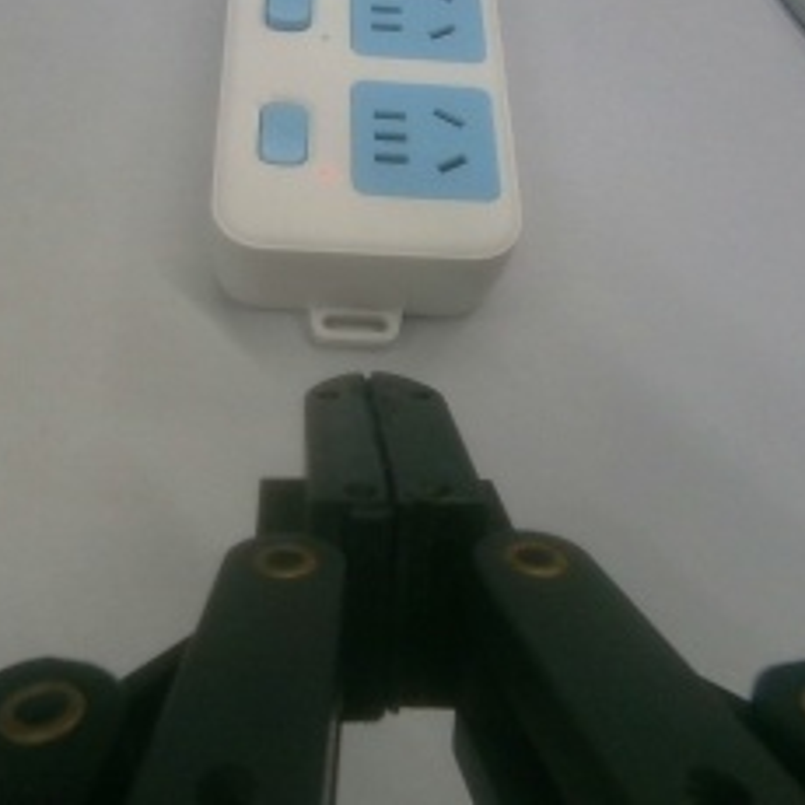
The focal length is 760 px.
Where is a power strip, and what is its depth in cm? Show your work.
Position in the image: (365, 169)
Edge pixels: (218, 155), (512, 155)
Size in pixels = 512 - 218 = 294 px
Real size ≈ 6.9 cm
Depth = focal length * real size / size in pixels = 760 * 6.9 / 294 = 17.8 cm
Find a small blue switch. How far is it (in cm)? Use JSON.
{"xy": [288, 15], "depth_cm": 19.2}
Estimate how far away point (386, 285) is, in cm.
17.6
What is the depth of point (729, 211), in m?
0.215
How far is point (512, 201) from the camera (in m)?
0.174
